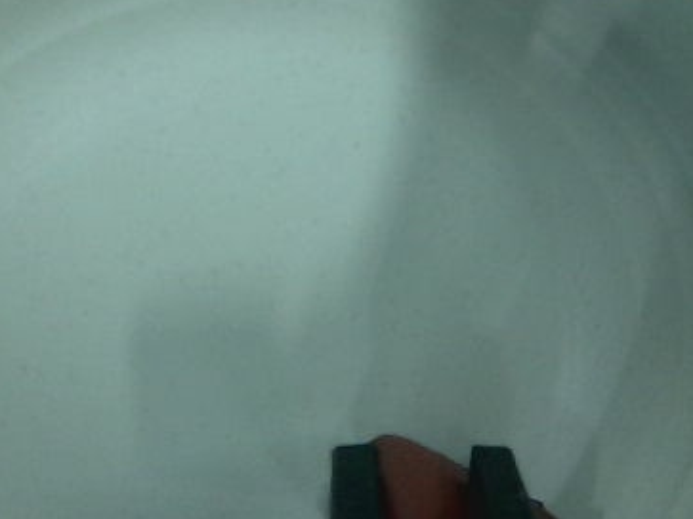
If I'm looking through this camera, how far away is the bun at <409, 512>, in centimeters? Just the number.
Answer: 14.0
If I'm looking through this camera, how far away is pixel <2, 455>, in centimeters? Just the number.
Answer: 17.8
If I'm looking through this camera, how far away is pixel <228, 155>, in centimeters? Just the number.
Answer: 16.2
If I'm looking through this camera, how far away is the plate at <119, 113>, in centimeters? Just the number.
Answer: 15.7
If I'm looking through this camera, how far away is pixel <287, 428>, in centimeters? Just the number.
Answer: 18.4
